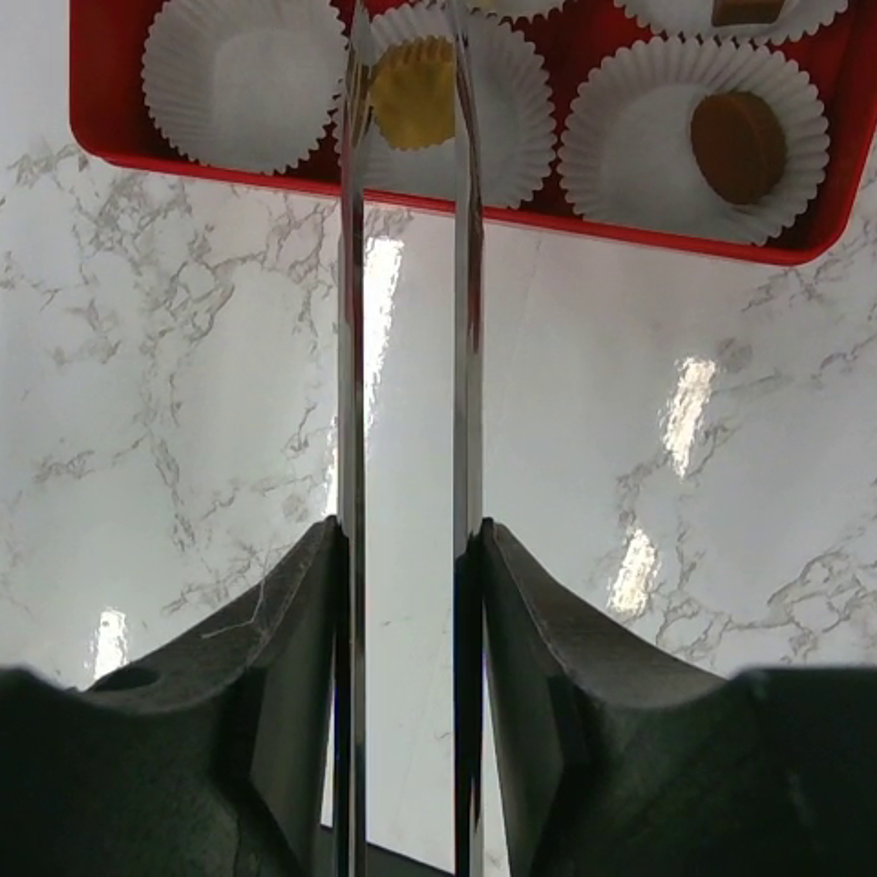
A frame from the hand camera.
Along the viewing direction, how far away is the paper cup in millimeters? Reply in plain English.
Roughly 250 mm from the viewpoint.
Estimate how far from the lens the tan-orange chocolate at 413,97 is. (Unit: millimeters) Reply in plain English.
It's roughly 159 mm from the lens.
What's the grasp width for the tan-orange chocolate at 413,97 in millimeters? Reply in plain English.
18 mm or so.
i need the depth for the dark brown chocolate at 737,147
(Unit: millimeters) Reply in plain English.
Somewhere near 232 mm.
